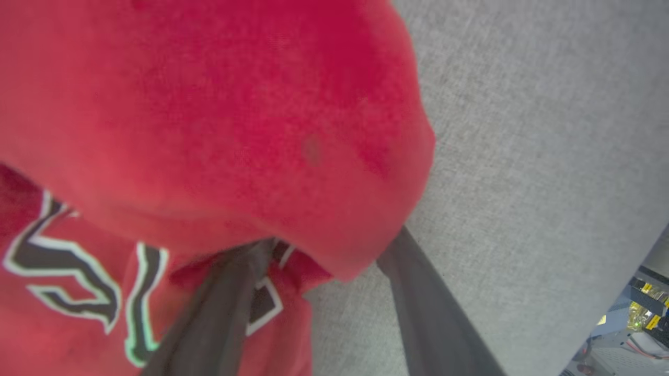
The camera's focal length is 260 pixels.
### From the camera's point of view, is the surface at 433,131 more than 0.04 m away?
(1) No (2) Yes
(2)

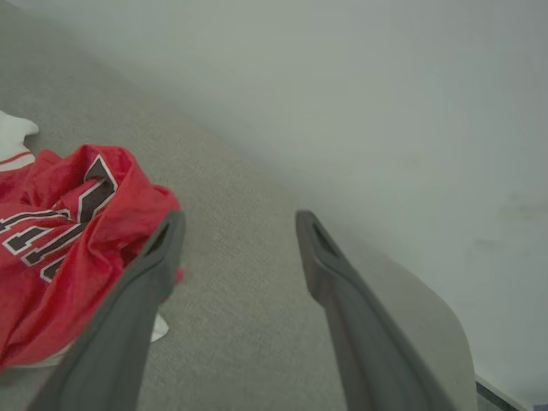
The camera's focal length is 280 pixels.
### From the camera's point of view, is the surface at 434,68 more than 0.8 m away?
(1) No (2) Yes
(1)

